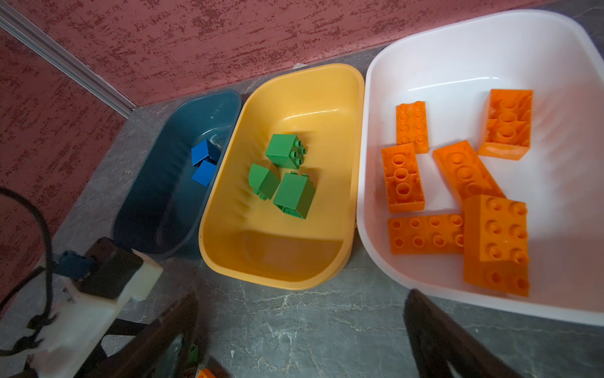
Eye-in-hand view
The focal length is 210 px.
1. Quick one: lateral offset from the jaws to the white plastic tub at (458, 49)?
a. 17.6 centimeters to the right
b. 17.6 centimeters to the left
a
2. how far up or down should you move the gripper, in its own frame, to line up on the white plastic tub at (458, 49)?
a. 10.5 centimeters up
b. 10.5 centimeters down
a
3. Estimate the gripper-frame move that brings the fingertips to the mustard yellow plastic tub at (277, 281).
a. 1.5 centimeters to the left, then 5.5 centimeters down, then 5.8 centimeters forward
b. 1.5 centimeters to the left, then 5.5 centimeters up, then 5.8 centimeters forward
a
